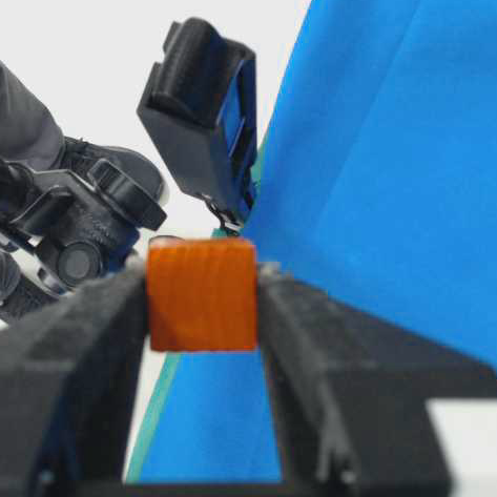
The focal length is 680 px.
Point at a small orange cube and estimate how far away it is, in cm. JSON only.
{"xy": [202, 295], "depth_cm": 15.5}
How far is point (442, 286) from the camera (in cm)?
43.0
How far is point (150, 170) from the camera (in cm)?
142.4
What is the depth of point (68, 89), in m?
1.477
